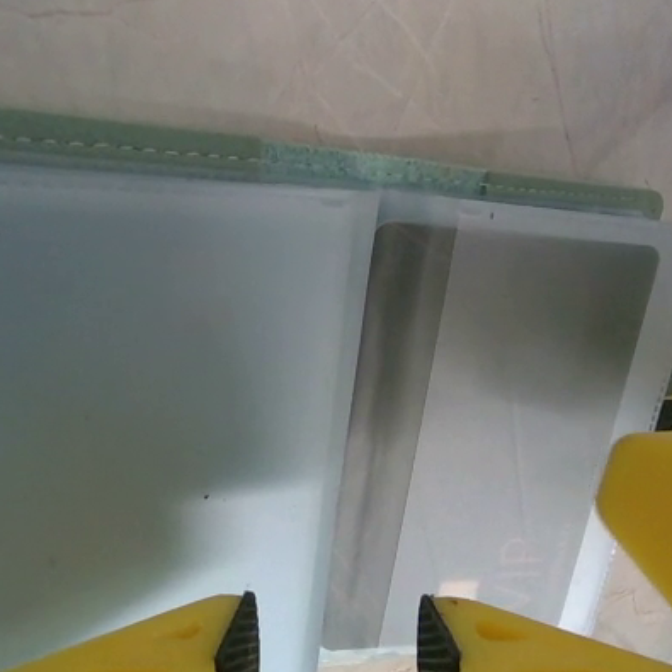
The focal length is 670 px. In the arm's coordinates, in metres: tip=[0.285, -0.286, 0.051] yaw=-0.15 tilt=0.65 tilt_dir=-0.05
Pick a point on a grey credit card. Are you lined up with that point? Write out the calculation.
Grey credit card: pixel (540, 419)
Spot straight below the gripper: (265, 560)
Error right in the image ≈ 0.056 m
Error up in the image ≈ 0.012 m
Image right, in the arm's axes = (cos(yaw), sin(yaw)) = (cos(-0.15), sin(-0.15)) = (0.989, -0.149)
Image up, in the arm's axes = (-sin(yaw), cos(yaw)) = (0.149, 0.989)
Move = error right × image right + error up × image up = 0.056 × (0.989, -0.149) + 0.012 × (0.149, 0.989) = (0.057, 0.004) m
New position = tip + move = (0.285, -0.286) + (0.057, 0.004) = (0.342, -0.282) m
Length of the move = √(0.057² + 0.004²) = 0.057 m
Lined up (within 0.02 m)? 0.057 ≥ 0.02, so no
